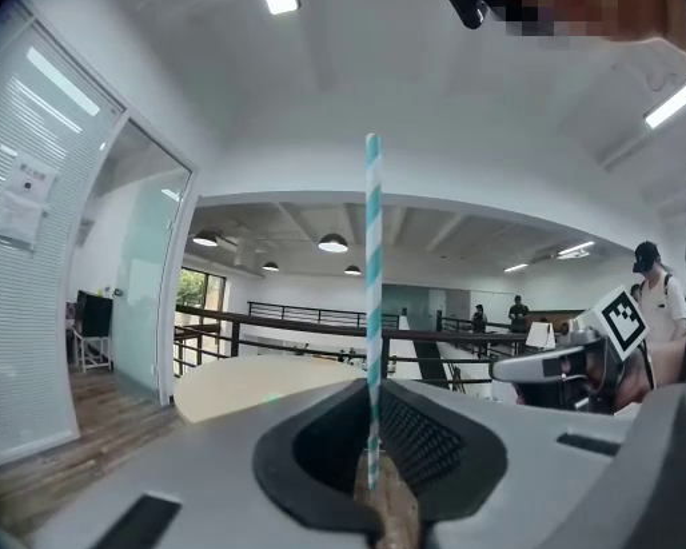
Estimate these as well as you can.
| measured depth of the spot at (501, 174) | 150.0 centimeters |
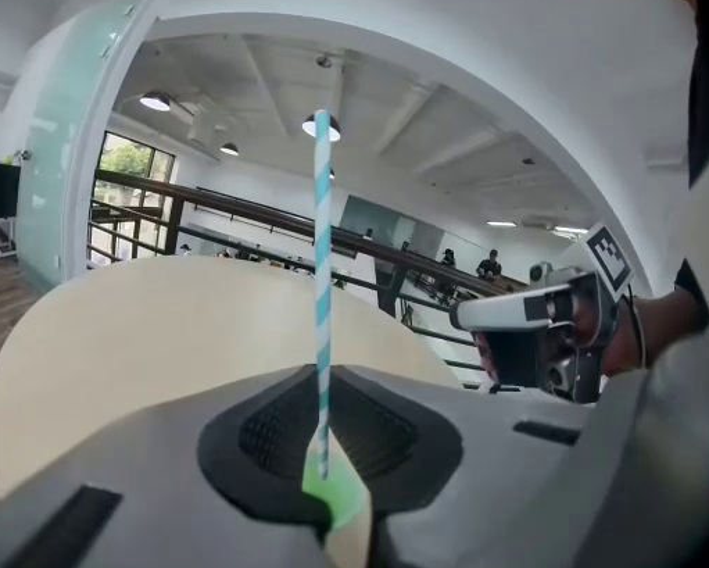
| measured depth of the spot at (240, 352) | 35.0 centimeters |
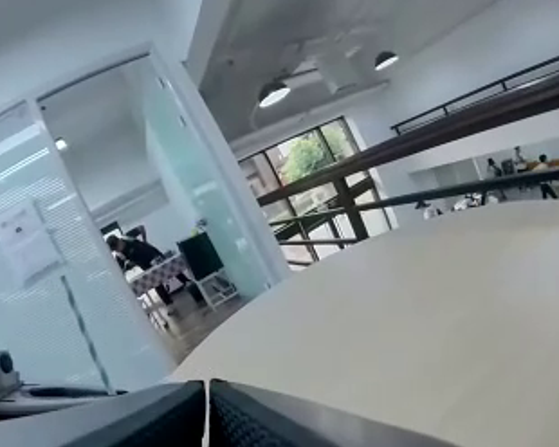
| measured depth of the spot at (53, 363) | 120.1 centimeters |
